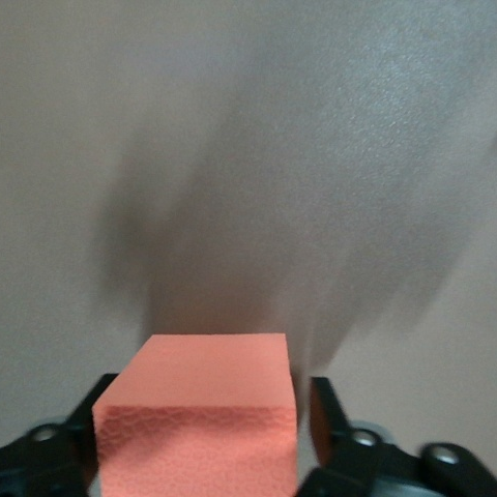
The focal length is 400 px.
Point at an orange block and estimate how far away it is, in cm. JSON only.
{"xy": [195, 419], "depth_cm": 11.4}
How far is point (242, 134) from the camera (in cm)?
16.5
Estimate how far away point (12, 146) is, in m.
0.172
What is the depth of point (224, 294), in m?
0.174
